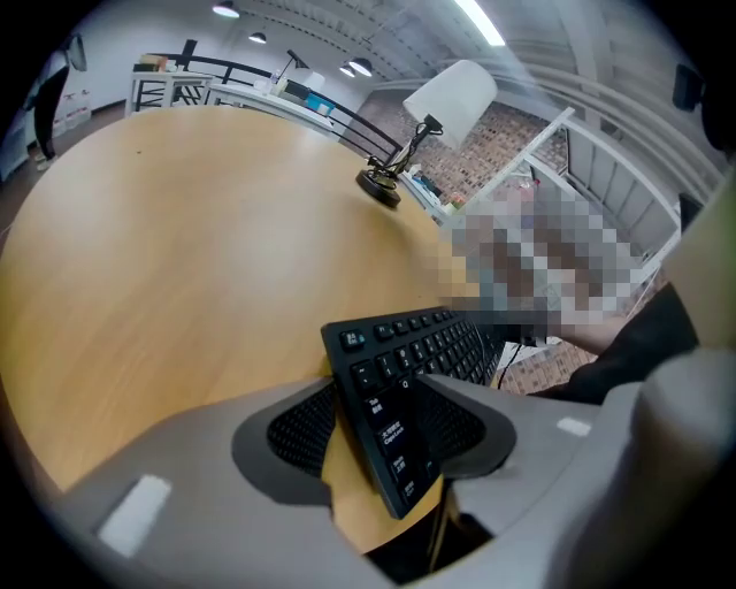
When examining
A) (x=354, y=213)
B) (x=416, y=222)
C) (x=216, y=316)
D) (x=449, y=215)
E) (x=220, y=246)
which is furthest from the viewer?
(x=449, y=215)

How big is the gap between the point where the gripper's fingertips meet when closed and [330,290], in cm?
8.6

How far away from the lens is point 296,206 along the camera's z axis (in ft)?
0.650

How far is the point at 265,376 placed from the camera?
0.088 meters

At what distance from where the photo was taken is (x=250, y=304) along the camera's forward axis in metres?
0.106

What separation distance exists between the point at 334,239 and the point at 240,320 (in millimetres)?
142

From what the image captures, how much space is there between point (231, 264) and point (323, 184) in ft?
0.806

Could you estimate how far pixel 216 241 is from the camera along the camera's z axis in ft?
0.365

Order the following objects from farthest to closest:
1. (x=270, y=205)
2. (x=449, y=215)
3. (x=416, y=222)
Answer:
1. (x=449, y=215)
2. (x=416, y=222)
3. (x=270, y=205)

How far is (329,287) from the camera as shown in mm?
160

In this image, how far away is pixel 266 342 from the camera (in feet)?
0.328

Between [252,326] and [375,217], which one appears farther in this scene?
[375,217]

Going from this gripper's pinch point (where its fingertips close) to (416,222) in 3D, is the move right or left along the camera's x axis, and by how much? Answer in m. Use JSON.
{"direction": "right", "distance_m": 0.132}

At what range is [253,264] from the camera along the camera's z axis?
12.3cm

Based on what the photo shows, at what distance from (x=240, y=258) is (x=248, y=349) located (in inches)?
2.92

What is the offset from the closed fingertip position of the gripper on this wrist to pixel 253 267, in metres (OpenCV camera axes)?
(-0.102, -0.073, 0.012)

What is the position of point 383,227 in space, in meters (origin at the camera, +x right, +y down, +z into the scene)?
(0.024, -0.125, 0.320)

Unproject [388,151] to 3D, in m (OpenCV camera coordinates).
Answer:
(0.301, -2.516, 2.585)

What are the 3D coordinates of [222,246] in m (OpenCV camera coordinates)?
(-0.120, -0.037, 0.112)

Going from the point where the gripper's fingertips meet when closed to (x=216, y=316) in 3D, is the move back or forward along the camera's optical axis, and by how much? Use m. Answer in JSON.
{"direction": "back", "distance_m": 0.023}

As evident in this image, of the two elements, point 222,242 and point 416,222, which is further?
point 416,222

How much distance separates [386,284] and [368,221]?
0.143 meters

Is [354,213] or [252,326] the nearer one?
[252,326]

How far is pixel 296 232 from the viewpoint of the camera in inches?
6.79

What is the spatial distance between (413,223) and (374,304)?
1.222 feet

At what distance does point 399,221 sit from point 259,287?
366mm

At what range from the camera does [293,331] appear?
116 mm
